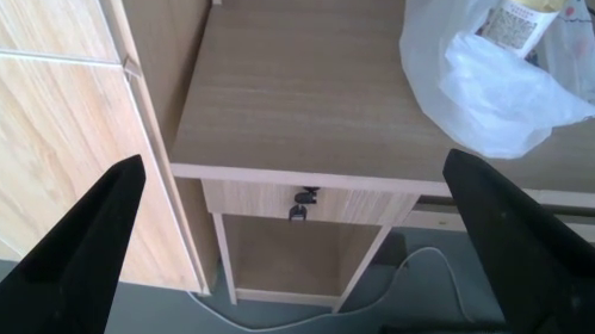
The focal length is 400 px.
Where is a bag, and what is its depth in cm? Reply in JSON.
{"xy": [496, 99], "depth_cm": 42.1}
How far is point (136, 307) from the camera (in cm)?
111.4
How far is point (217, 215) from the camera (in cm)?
65.6
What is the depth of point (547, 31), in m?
0.55
